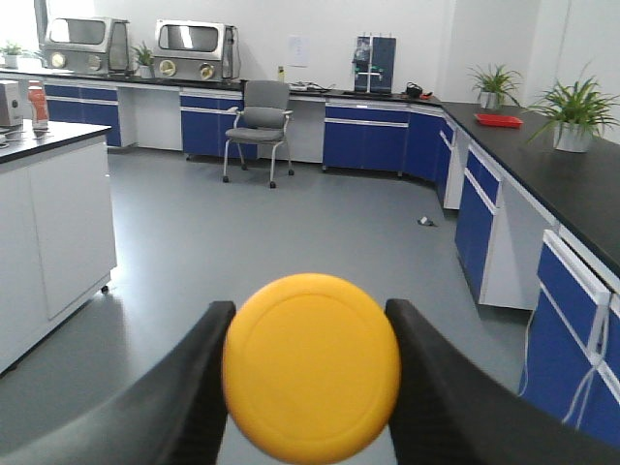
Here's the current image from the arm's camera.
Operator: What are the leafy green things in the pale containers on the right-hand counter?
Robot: Potted plants
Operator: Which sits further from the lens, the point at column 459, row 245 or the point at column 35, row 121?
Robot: the point at column 459, row 245
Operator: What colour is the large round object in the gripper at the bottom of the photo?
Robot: Orange-yellow
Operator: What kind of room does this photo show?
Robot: It looks like a laboratory or workshop with counters and cabinets along the walls.
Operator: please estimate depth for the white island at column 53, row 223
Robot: 1.90 metres
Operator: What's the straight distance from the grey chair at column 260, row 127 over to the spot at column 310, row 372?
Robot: 4.58 metres
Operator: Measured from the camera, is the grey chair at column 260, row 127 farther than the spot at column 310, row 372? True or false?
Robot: true
